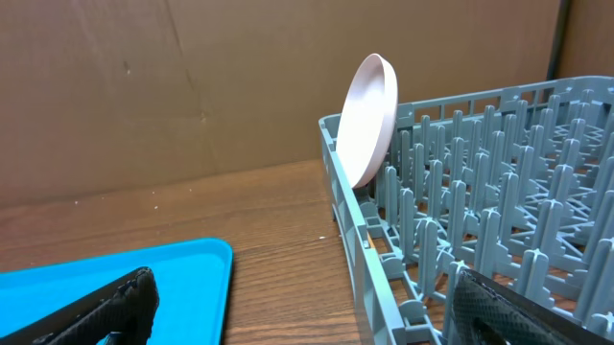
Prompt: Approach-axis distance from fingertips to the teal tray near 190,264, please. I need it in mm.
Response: Approximately 236 mm.

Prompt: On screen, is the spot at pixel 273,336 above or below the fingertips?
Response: In the image, the spot at pixel 273,336 is below the fingertips.

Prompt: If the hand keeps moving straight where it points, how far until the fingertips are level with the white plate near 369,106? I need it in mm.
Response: About 381 mm, forward only.

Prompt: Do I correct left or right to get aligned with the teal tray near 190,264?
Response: My answer: left.

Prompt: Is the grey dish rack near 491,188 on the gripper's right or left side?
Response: Should be right.

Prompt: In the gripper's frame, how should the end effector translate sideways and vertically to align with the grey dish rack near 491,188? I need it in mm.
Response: Move 238 mm right and 113 mm down.

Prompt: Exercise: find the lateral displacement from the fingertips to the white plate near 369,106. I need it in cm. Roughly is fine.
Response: Looks like 9 cm right.

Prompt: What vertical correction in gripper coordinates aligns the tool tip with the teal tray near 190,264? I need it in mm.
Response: Go 201 mm down.

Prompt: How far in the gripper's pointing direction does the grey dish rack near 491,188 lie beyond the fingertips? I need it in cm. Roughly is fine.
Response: 28 cm ahead.

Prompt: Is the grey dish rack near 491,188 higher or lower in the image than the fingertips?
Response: In the image, the grey dish rack near 491,188 appears higher than the fingertips.

